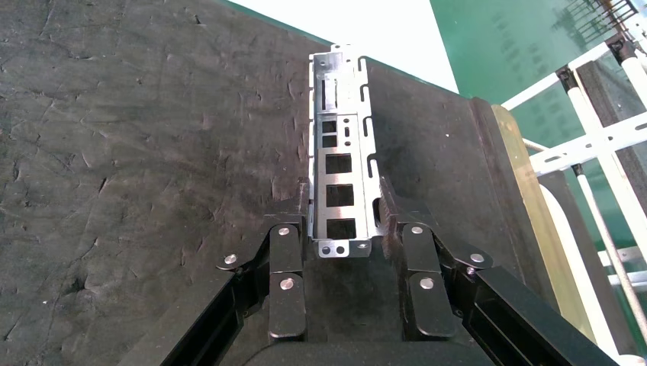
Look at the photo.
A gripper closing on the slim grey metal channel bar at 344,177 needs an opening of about 3.4cm.
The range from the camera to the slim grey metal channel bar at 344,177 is 16.8cm.
